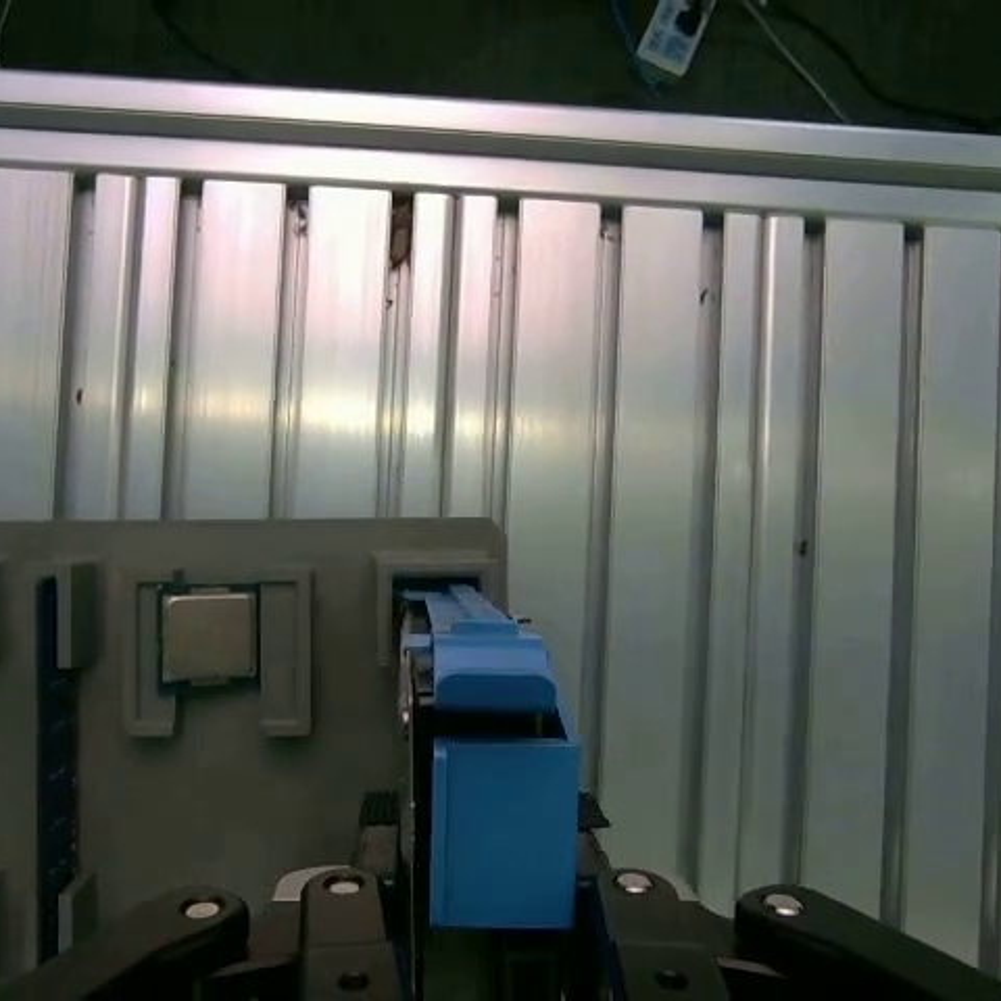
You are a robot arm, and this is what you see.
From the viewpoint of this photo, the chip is 29 cm away.
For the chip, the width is 3 cm.
